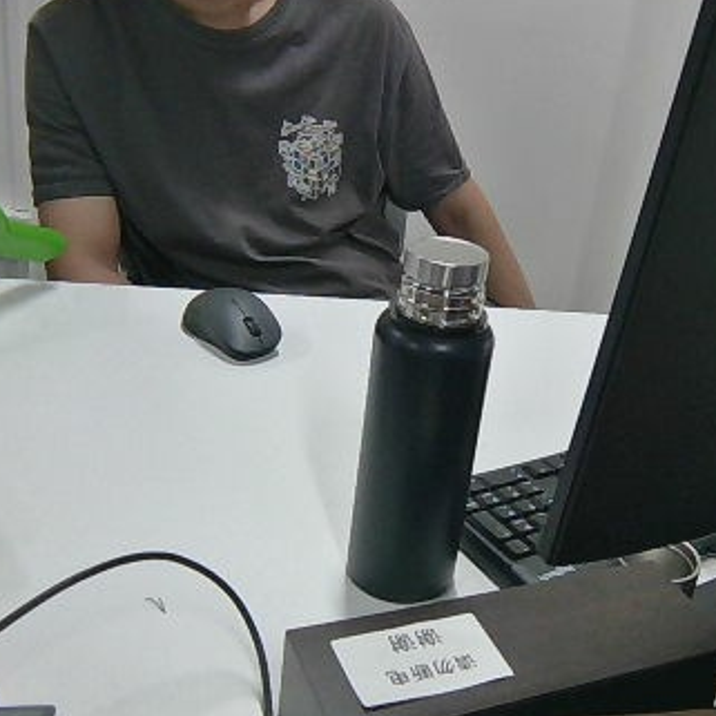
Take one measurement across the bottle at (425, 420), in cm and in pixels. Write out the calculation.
Real span ≈ 6.5 cm
Edge pixels: (367, 410), (477, 429)
Apparent span = √((477 − 367)² + (429 − 410)²) = 112 px
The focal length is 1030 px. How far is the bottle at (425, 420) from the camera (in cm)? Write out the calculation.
Depth = focal length × real span / apparent span = 1030 × 6.5 / 112 = 59.8 cm
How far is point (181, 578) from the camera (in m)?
0.640
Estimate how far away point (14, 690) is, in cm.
54.2
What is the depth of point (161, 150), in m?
1.188
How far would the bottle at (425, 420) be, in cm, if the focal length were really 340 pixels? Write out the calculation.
Depth = focal length × real span / apparent span = 340 × 6.5 / 112 = 19.7 cm
